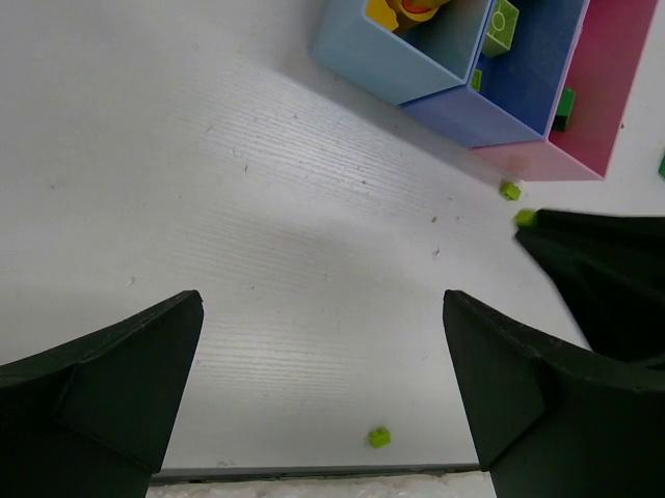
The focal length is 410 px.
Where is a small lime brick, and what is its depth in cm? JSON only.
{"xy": [379, 438], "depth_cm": 32.3}
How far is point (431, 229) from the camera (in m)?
0.325
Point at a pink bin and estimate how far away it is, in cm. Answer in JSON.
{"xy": [615, 30], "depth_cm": 32.2}
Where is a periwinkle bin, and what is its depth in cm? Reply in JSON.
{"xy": [521, 106], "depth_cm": 28.8}
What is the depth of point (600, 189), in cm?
41.3
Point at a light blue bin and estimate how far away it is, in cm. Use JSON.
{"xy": [400, 70], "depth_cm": 23.7}
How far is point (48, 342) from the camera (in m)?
0.220
